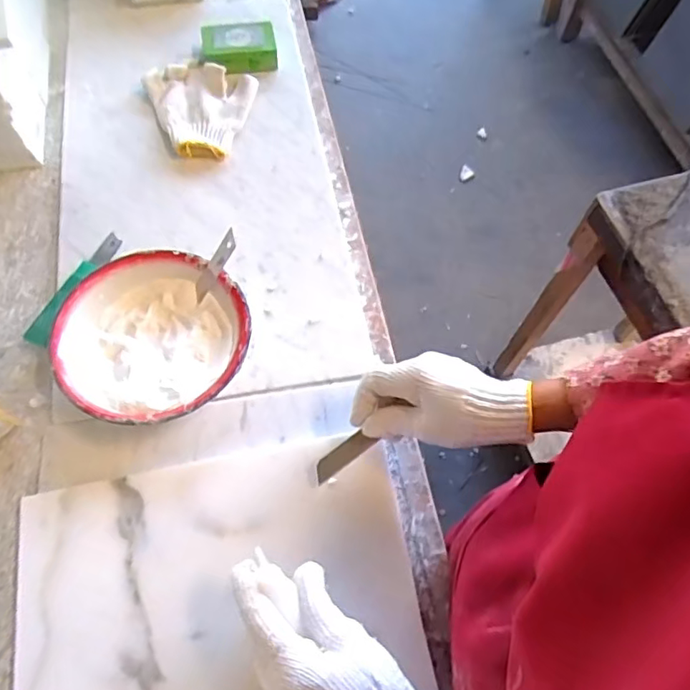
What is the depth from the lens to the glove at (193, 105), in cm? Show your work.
Opposite edges: (142, 85), (258, 85)
True size across the line of sight: about 14.2 cm
Size in the image = 258 - 142 = 116 px
Focal length: about 560 px
Depth = focal length * true size / size in the image = 560 * 14.2 / 116 = 68.6 cm
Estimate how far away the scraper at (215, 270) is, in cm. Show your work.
Opposite edges: (234, 234), (196, 300)
True size across the line of sight: about 7.1 cm
Size in the image = sqrt((234 - 196)^2 + (300 - 234)^2) = 76 px
Depth = focal length * true size / size in the image = 560 * 7.1 / 76 = 52.3 cm
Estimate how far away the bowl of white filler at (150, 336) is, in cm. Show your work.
Opposite edges: (49, 335), (251, 334)
True size across the line of sight: about 18.9 cm
Size in the image = sqrt((251 - 49)^2 + (335 - 334)^2) = 202 px
Depth = focal length * true size / size in the image = 560 * 18.9 / 202 = 52.4 cm
